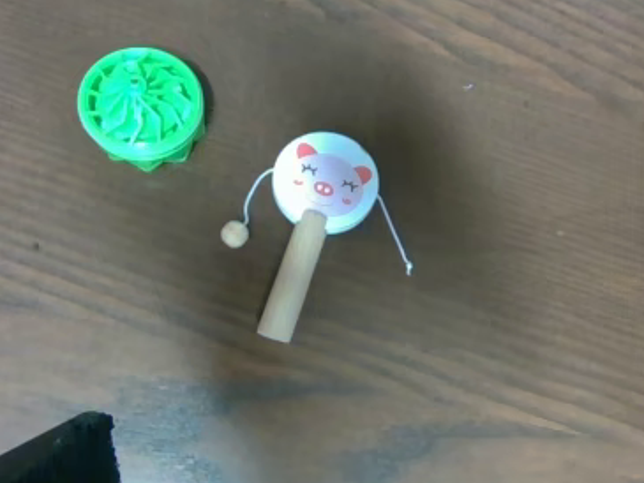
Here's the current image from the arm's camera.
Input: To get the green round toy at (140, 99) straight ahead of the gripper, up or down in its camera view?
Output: Up.
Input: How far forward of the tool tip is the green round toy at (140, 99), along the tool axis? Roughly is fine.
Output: ~7 inches.
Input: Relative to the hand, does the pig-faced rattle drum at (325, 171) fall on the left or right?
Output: Left.
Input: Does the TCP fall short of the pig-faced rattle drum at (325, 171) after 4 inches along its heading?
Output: Yes.
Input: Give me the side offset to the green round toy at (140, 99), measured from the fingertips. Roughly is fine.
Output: Left: 4 inches.
